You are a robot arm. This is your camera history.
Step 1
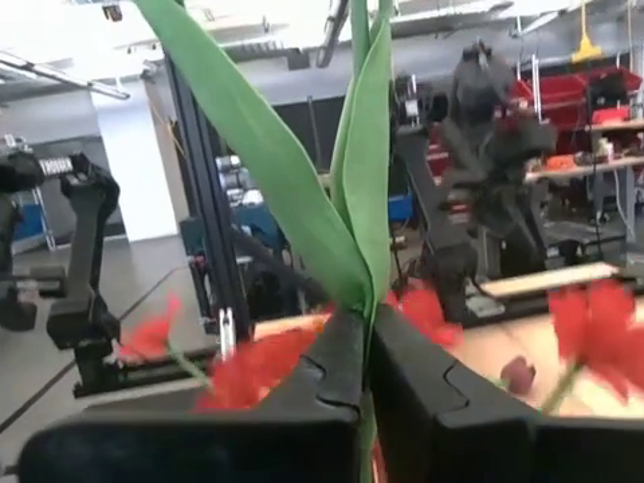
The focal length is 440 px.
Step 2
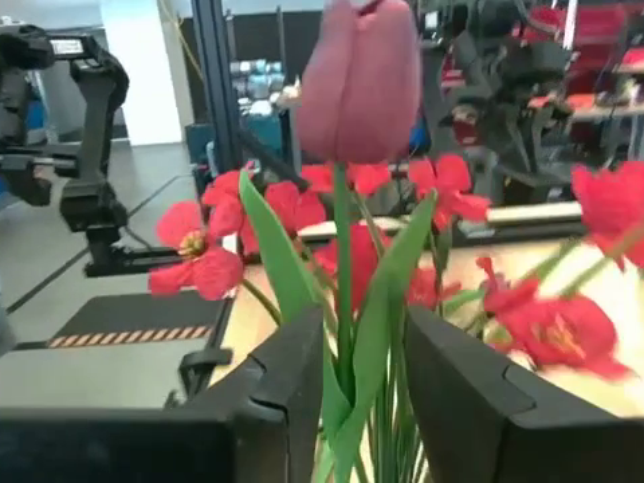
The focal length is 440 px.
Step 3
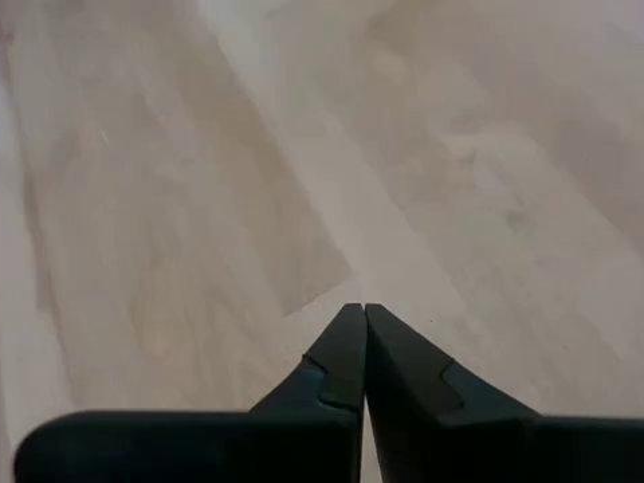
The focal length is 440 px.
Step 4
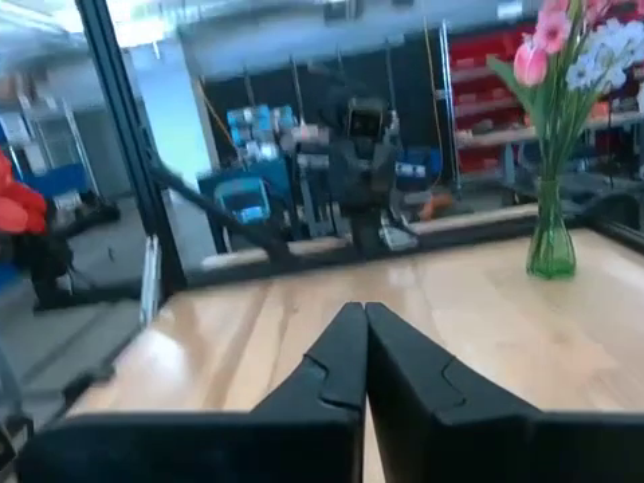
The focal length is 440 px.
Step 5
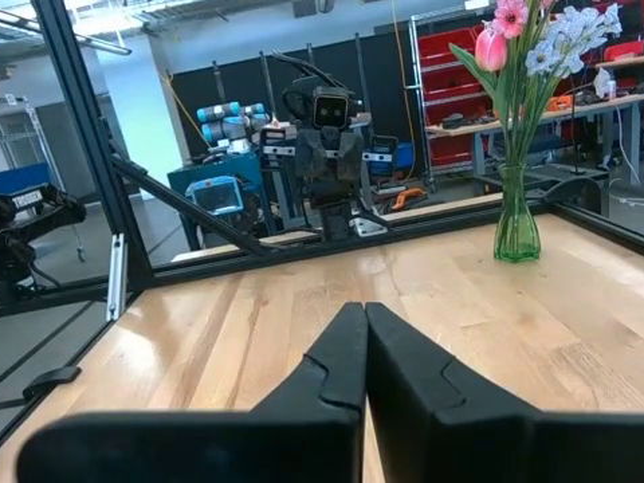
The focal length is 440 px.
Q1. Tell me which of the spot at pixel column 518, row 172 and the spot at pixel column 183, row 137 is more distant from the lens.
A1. spot at pixel column 183, row 137

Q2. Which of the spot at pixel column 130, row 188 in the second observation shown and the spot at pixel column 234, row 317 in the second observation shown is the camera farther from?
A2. spot at pixel column 130, row 188 in the second observation shown

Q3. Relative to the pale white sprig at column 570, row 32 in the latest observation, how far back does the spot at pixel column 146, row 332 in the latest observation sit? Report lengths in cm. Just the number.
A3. 13.8

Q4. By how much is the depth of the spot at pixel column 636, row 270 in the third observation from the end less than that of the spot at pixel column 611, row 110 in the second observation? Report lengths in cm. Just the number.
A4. 264.1

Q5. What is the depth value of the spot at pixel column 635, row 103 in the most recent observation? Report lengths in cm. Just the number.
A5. 309.0

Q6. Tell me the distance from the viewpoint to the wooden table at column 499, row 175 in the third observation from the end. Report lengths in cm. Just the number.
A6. 26.8

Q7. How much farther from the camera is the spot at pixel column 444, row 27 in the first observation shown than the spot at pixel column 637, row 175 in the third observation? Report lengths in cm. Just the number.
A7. 427.7

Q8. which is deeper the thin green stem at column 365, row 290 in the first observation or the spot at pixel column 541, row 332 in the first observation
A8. spot at pixel column 541, row 332 in the first observation

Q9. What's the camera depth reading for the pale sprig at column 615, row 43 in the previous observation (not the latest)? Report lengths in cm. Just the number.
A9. 44.9

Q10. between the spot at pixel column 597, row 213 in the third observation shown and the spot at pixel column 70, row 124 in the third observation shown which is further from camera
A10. spot at pixel column 70, row 124 in the third observation shown

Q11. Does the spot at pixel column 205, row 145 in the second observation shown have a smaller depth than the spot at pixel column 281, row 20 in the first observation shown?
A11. yes

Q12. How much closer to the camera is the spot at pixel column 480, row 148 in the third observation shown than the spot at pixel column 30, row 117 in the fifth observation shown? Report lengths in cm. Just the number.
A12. 407.8

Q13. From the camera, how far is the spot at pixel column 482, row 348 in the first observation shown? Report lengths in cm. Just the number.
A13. 65.5

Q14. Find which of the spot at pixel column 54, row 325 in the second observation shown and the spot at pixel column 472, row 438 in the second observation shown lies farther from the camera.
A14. spot at pixel column 54, row 325 in the second observation shown

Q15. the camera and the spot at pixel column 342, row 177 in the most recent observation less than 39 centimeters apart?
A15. no

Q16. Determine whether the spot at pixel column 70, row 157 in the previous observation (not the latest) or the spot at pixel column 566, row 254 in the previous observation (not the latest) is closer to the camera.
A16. spot at pixel column 566, row 254 in the previous observation (not the latest)

